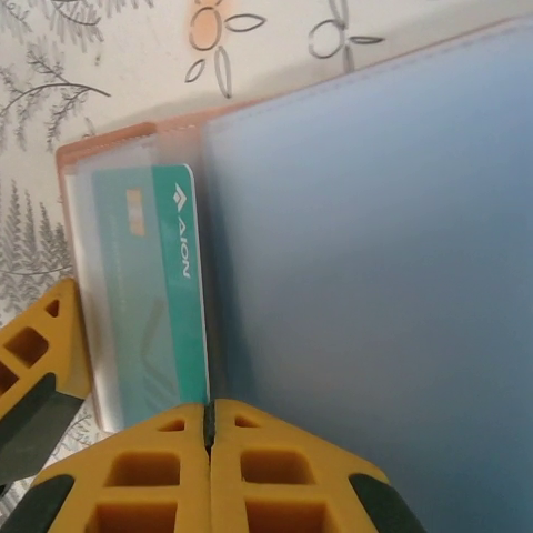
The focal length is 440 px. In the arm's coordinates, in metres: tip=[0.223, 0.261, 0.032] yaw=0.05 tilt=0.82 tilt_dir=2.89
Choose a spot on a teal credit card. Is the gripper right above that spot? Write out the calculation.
Teal credit card: pixel (146, 210)
Going straight down, the gripper lands at: (261, 395)
Offset right in the image ≈ -0.022 m
Offset up in the image ≈ 0.044 m
Image right, in the arm's axes = (cos(yaw), sin(yaw)) = (cos(0.05), sin(0.05)) = (0.999, 0.050)
Image up, in the arm's axes = (-sin(yaw), cos(yaw)) = (-0.050, 0.999)
Move = offset right · image right + offset up · image up = -0.022 · (0.999, 0.050) + 0.044 · (-0.050, 0.999) = (-0.024, 0.043) m
New position = tip + move = (0.223, 0.261) + (-0.024, 0.043) = (0.199, 0.304) m
Length of the move = √((-0.024)² + 0.043²) = 0.049 m
Lined up (within 0.02 m)? 0.049 ≥ 0.02, so no
